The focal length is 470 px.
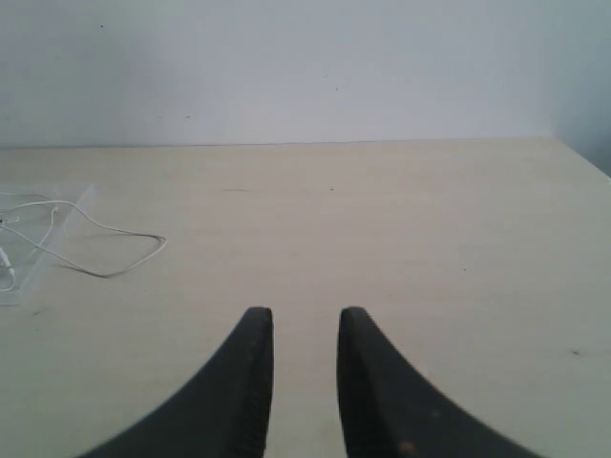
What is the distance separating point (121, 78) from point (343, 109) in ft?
0.992

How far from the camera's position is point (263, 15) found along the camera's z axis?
0.592 m

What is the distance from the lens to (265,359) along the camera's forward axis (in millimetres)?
99

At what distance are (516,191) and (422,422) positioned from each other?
22.05 inches

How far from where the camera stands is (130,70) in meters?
0.624

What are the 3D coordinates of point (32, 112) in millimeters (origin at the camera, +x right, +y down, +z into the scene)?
(-371, -135, 650)

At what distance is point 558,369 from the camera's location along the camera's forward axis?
34.4 cm

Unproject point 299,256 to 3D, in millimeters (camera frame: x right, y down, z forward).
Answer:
(-5, 44, 460)

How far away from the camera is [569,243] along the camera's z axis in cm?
47.8

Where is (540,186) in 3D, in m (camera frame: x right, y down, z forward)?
(0.291, -0.030, 0.582)

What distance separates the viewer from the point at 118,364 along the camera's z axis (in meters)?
0.347

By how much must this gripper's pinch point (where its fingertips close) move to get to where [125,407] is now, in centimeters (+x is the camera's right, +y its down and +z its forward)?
(-12.0, 9.8, 19.6)

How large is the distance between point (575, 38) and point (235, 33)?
448 millimetres

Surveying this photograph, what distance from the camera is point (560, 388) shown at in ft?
1.085

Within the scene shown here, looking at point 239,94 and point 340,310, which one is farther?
point 239,94

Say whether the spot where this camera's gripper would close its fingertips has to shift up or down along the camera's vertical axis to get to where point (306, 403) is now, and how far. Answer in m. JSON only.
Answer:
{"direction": "down", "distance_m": 0.096}

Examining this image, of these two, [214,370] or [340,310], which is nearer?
[214,370]

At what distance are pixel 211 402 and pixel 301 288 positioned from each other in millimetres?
347

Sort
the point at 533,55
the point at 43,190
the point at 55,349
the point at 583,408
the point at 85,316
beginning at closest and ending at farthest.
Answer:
the point at 583,408
the point at 55,349
the point at 85,316
the point at 43,190
the point at 533,55

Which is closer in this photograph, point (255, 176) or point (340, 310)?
point (340, 310)

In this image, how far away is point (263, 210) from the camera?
20.99 inches

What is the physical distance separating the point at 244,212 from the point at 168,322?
0.176 metres

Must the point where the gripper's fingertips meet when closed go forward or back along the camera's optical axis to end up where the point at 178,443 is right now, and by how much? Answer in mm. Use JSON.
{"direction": "back", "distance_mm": 57}

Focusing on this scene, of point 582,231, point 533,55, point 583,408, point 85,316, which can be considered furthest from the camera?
point 533,55

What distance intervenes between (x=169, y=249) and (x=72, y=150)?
1.010ft

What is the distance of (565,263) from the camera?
45.1cm

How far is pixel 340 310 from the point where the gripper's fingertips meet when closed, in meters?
0.281
